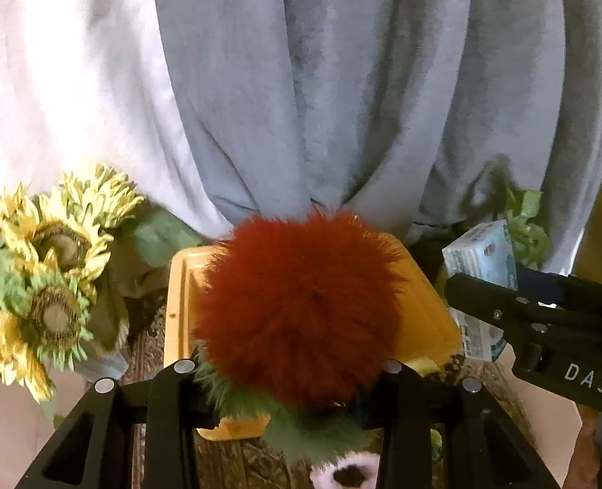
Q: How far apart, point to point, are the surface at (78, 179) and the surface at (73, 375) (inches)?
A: 11.5
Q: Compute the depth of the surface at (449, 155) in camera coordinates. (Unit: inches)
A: 14.7
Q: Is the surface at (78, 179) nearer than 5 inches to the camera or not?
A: No
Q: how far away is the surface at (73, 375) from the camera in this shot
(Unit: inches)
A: 10.7
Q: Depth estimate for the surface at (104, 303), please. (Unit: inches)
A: 9.1
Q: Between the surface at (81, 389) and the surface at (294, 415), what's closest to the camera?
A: surface at (294, 415)
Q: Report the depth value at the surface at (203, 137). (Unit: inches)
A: 13.3
